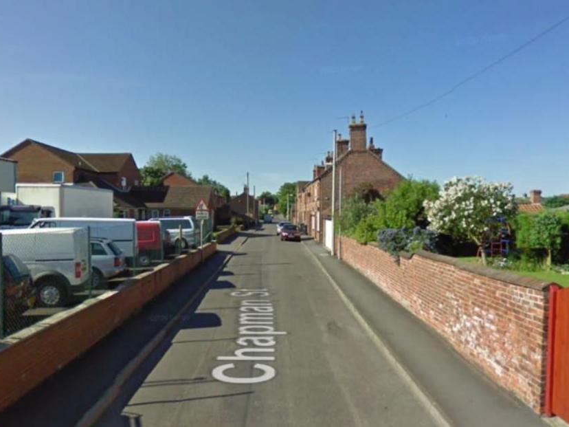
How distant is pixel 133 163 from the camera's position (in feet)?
194

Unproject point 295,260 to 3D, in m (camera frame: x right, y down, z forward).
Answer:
(0.56, 2.51, 23.09)

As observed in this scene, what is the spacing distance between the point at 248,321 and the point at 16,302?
4438mm

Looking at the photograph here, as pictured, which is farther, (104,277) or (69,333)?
(104,277)

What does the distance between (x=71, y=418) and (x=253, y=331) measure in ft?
14.3

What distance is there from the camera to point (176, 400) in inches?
207

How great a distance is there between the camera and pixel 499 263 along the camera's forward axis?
727 inches

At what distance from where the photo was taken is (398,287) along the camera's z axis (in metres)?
11.6

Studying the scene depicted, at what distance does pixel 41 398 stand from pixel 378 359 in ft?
15.9

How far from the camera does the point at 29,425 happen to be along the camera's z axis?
14.2ft

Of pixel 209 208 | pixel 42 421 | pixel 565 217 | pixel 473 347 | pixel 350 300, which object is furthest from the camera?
pixel 209 208

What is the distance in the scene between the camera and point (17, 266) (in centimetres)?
789

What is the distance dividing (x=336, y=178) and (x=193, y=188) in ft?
75.2

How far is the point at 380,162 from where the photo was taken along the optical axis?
121 feet

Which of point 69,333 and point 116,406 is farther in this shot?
point 69,333

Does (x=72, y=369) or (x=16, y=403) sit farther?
(x=72, y=369)

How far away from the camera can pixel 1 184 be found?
966 inches

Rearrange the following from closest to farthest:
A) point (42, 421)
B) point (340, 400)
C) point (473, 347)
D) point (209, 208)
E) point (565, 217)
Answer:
point (42, 421), point (340, 400), point (473, 347), point (565, 217), point (209, 208)

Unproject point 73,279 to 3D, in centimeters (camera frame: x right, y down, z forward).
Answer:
(-495, 155, 1008)

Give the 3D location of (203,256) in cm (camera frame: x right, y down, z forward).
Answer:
(-410, 218, 2180)

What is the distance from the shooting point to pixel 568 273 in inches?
726

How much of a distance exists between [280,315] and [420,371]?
423 centimetres

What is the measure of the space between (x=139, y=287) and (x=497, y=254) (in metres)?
17.6
